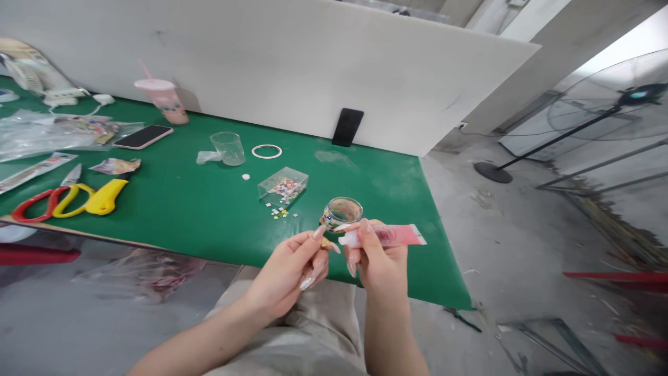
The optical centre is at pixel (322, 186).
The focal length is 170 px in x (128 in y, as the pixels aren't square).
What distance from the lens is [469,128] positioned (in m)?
1.82

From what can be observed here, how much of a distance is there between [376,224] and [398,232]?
2.4 centimetres

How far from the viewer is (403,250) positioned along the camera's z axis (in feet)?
0.56

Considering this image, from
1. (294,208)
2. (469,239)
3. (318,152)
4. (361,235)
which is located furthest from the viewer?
(469,239)

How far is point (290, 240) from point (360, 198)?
0.980 feet

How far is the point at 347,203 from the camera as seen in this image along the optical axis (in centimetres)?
35.6

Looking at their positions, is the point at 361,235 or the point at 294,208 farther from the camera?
the point at 294,208

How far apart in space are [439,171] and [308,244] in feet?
7.20

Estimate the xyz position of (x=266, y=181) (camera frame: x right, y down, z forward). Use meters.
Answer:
(-0.149, -0.016, 0.440)

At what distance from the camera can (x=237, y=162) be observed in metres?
0.48

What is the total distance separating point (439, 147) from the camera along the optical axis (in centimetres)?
190.0

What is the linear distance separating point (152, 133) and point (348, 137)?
2.065 ft

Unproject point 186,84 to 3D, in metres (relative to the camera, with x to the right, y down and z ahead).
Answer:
(-0.467, -0.465, 0.565)

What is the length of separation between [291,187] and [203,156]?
0.912 ft

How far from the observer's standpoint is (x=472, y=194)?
67.65 inches

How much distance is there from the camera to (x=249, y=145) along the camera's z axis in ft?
1.82

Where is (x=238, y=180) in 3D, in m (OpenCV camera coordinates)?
(-0.224, -0.023, 0.438)

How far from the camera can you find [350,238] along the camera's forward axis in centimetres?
16.8

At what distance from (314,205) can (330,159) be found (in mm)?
242

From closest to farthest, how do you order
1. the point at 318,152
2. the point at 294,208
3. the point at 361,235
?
the point at 361,235 < the point at 294,208 < the point at 318,152

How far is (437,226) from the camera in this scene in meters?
0.43

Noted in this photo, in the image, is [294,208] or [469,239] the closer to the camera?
[294,208]
